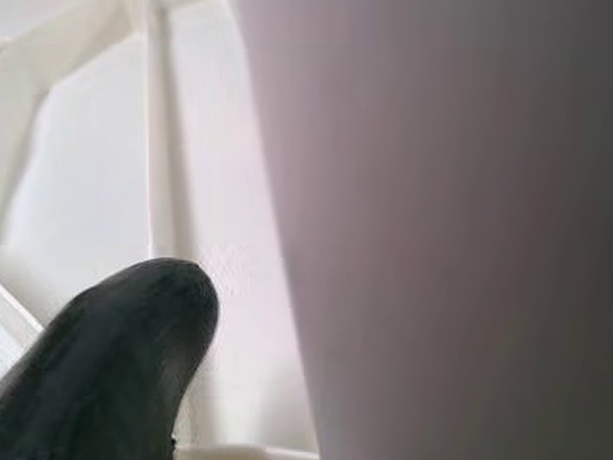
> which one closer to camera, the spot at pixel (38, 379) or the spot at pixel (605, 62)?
The spot at pixel (605, 62)
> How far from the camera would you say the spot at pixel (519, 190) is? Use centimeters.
Roughly 4.2 centimeters
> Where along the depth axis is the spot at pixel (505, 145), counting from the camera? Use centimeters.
Roughly 4.1 centimeters
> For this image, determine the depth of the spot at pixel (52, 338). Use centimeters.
Roughly 7.4 centimeters
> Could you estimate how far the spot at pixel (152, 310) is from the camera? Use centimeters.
Roughly 8.2 centimeters
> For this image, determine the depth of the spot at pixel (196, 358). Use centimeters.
Roughly 9.1 centimeters
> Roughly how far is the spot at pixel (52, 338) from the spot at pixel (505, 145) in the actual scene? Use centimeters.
Roughly 5.6 centimeters
